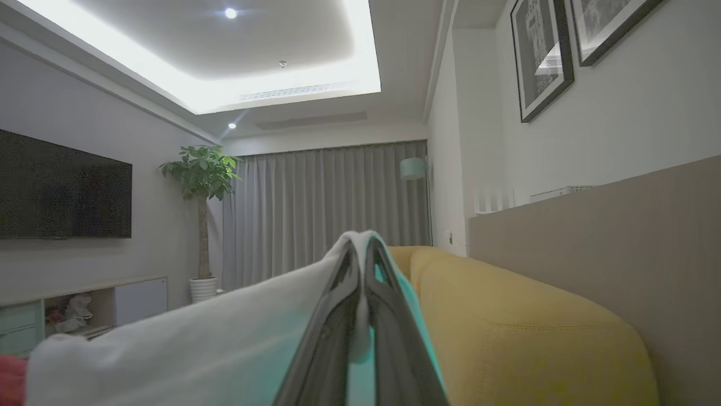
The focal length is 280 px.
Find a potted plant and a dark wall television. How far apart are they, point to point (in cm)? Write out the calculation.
Potted plant: pixel (204, 173), depth ≈ 334.7 cm
Dark wall television: pixel (66, 186), depth ≈ 206.9 cm
Gap across the image ≈ 51.8 cm
Depth gap = 334.7 - 206.9 = 127.8 cm
Distance = sqrt(gap across the image^2 + depth gap^2) = sqrt(51.8^2 + 127.8^2) = 137.9 cm
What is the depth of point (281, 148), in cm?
410.1
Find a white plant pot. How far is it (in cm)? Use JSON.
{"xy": [204, 286], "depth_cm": 332.1}
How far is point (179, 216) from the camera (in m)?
3.302
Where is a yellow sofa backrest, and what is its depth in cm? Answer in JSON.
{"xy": [534, 348], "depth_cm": 43.1}
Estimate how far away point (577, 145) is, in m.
1.046
